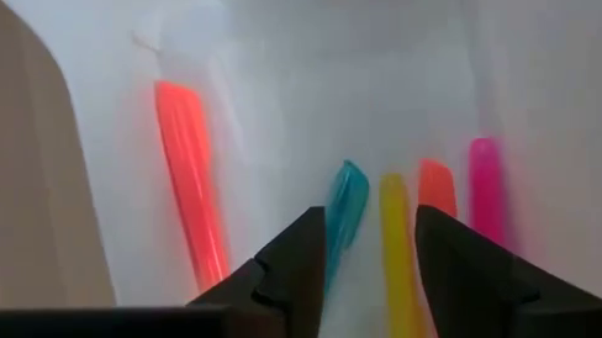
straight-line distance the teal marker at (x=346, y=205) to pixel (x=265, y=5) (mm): 83
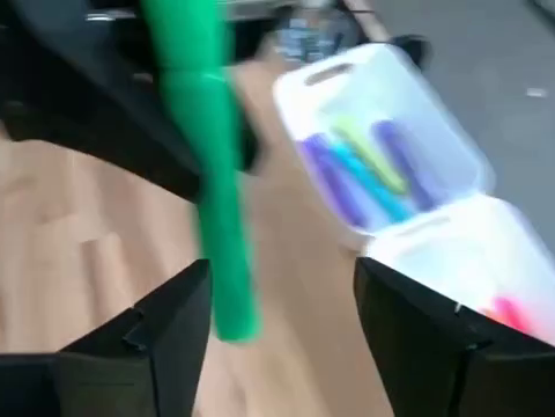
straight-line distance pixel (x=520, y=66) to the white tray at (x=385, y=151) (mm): 1529
